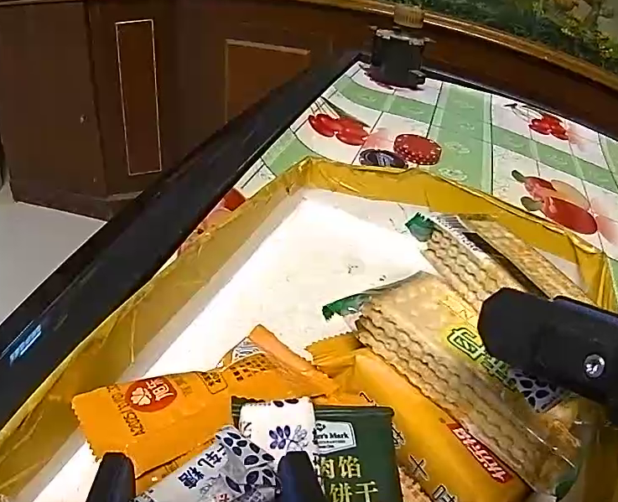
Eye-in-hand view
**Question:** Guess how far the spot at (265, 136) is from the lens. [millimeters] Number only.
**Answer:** 375

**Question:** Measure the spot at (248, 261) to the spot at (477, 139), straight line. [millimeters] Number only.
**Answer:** 302

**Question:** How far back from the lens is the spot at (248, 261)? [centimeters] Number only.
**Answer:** 26.4

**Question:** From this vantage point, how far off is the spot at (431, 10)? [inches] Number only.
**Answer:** 45.9

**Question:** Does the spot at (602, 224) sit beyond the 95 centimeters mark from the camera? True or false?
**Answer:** false

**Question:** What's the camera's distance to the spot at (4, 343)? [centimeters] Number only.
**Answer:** 20.8

